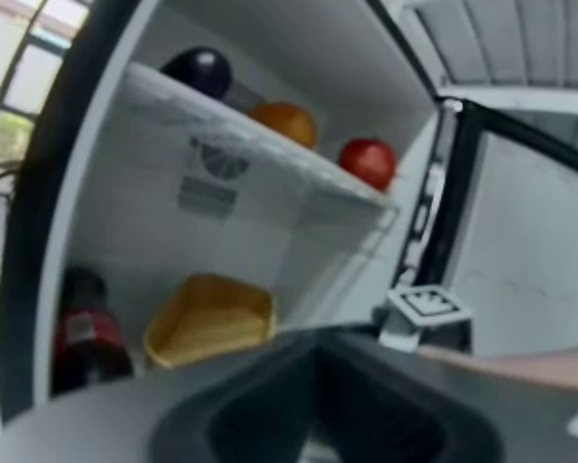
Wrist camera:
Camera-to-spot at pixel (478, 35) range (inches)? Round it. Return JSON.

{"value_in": 31}

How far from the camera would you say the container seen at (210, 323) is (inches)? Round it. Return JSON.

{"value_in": 14}

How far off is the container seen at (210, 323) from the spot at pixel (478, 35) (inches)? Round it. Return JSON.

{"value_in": 49}

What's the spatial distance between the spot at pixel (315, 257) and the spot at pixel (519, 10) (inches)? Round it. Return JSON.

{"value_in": 40}

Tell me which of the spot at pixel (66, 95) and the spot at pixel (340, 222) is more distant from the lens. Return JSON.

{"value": "spot at pixel (340, 222)"}

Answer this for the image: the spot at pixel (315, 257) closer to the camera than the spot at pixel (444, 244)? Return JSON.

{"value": false}

